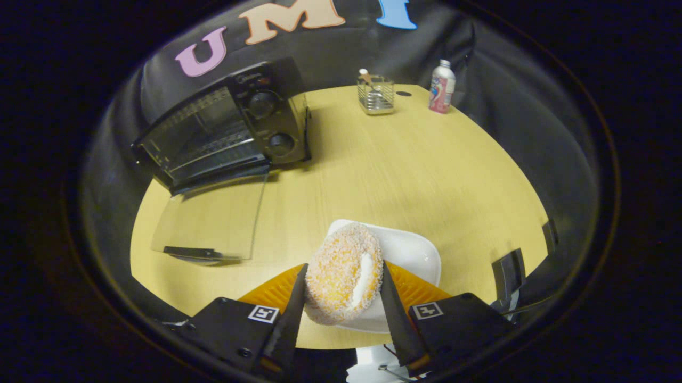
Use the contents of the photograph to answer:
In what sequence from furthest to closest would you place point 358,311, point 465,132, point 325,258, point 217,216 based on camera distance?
1. point 465,132
2. point 217,216
3. point 325,258
4. point 358,311

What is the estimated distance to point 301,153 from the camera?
25.9 cm

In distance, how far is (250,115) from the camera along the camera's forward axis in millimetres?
174

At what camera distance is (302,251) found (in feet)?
0.680

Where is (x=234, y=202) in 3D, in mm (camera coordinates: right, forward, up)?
(-191, 257, -7)

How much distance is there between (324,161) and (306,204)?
3.87 inches

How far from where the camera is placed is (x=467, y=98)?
23.26 inches

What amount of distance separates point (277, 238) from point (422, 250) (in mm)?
185

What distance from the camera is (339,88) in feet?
1.781

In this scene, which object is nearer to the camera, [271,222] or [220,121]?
[271,222]

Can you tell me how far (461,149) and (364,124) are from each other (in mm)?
221

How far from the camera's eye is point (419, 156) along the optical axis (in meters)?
0.286

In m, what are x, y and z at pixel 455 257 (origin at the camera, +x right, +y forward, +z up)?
(0.142, 0.181, -0.087)

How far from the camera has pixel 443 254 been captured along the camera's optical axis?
186 mm

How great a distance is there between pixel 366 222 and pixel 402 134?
23.2cm

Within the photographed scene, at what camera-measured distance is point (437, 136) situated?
318 mm

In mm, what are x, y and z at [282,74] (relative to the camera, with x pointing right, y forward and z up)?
(-77, 151, 176)

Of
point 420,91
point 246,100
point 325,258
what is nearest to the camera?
point 325,258

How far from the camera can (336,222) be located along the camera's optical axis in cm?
22.5

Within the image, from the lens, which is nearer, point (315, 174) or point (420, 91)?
point (315, 174)

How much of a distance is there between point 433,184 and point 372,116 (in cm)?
25.4

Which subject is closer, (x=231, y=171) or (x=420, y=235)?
(x=420, y=235)

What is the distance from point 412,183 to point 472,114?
91.0 cm
